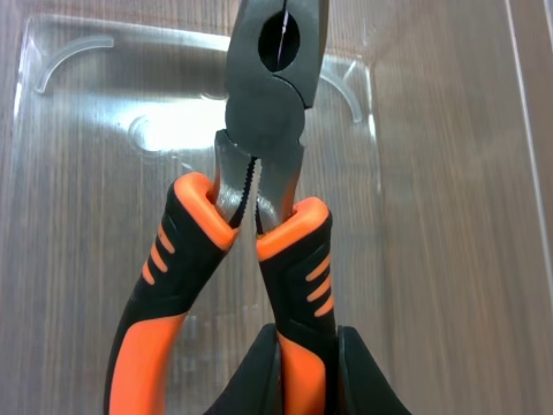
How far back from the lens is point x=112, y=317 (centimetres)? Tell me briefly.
Depth: 15.2 centimetres.
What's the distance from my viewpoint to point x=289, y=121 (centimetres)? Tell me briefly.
The camera is 7.8 centimetres from point x=289, y=121.
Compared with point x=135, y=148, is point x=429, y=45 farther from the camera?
Yes.
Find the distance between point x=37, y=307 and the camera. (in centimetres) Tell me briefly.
Its depth is about 14.7 centimetres.
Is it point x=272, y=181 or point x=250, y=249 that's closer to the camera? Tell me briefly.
Point x=272, y=181 is nearer the lens.
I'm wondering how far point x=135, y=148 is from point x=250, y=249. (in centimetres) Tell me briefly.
About 6.6 centimetres.
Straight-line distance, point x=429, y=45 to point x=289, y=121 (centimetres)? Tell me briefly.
18.0 centimetres or so.
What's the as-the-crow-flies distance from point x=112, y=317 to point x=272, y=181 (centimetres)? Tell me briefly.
approx 10.9 centimetres
